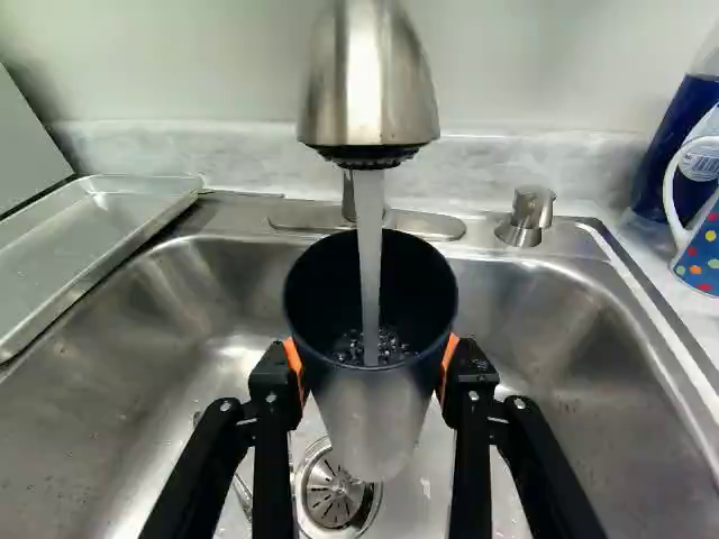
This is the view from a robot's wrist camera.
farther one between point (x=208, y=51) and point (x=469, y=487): Point (x=208, y=51)
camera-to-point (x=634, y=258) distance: 30.3 centimetres
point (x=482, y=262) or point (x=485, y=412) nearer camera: Point (x=485, y=412)
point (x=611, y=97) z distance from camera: 31.4 centimetres
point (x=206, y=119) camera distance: 39.8 centimetres
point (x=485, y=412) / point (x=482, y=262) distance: 22.7 centimetres
